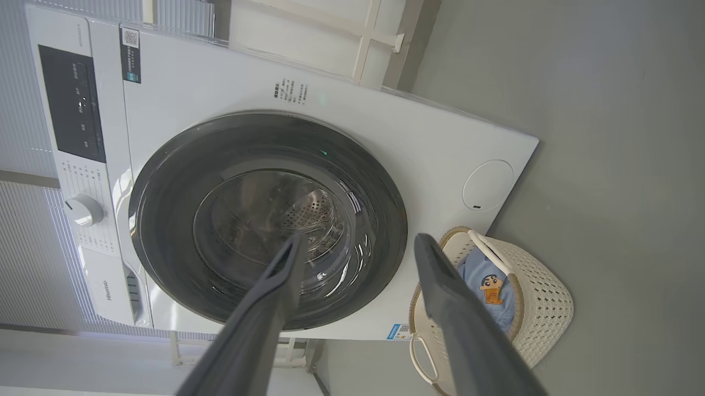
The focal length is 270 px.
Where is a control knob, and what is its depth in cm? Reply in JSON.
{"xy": [83, 209], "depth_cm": 41.9}
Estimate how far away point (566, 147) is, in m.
0.445
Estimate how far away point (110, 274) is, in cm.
50.1
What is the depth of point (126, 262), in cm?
49.0
